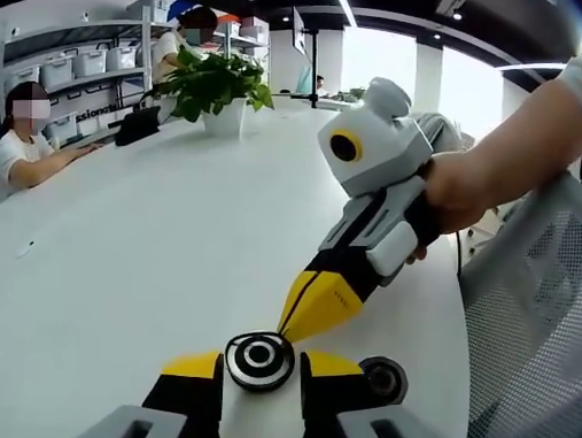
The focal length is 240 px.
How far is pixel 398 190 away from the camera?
15.9 cm

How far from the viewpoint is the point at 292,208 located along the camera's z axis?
1.119ft

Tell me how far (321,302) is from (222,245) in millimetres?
163

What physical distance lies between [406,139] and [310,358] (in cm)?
14.8

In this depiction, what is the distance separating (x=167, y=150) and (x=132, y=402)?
675 mm

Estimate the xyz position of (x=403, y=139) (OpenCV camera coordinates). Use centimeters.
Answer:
(7.7, -5.6, 14.9)

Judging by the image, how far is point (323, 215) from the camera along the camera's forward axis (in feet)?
1.085

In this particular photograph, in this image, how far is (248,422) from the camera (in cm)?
11.0

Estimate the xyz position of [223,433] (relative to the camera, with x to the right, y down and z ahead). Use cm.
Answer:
(-3.9, 12.9, 10.0)

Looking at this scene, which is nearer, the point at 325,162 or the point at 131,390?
the point at 131,390

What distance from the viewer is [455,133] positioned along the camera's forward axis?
0.655m

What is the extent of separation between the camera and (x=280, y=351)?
5.47 inches

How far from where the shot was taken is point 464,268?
0.242m

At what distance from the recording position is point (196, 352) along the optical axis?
150mm

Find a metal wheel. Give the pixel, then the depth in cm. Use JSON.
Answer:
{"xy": [260, 360], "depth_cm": 13.3}

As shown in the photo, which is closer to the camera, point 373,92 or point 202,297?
point 373,92

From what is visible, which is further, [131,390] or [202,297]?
[202,297]

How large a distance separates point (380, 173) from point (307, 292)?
0.100 meters
